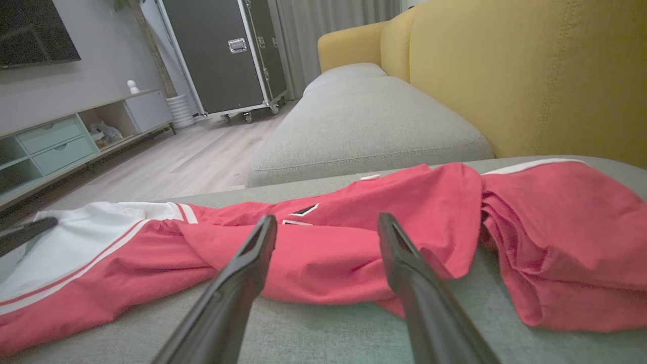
[request] Tell me which of the cushion at (354, 333) and the wooden floor at (192, 156) sits nearer to the lens. Reply in plain English.
[reply] Of the wooden floor at (192, 156) and the cushion at (354, 333), the one nearer the lens is the cushion.
[request] The surface at (572, 311) is how far from the camera? Use millimetres. Reply in plain English.
[reply] Seen from the camera, the surface at (572, 311) lies at a depth of 130 millimeters.
[request] Could you tell me how far apart the garment at (556, 228) and the surface at (551, 19) really are? Use millimetres. Reply in plain English.
[reply] Between the garment at (556, 228) and the surface at (551, 19), the distance is 418 millimeters.
[request] depth of the black case at (222, 56)
Use millimetres. Reply in plain English.
[reply] From the viewpoint of this photo, the black case at (222, 56) is 2227 millimeters away.
[request] In terms of depth, which comes first from the camera: the garment at (556, 228) or the yellow backrest at (530, 76)? Reply in plain English.
[reply] Of the garment at (556, 228) and the yellow backrest at (530, 76), the lower depth value goes to the garment.
[request] Depth order question: does the surface at (427, 316) come after the surface at (161, 157) going away from the camera? (Y/N)
[reply] N.
[request] How much depth separates the surface at (452, 226) from the surface at (551, 19)? Use millimetres. Reply in plain English.
[reply] Seen from the camera, the surface at (551, 19) lies further off than the surface at (452, 226) by about 176 millimeters.
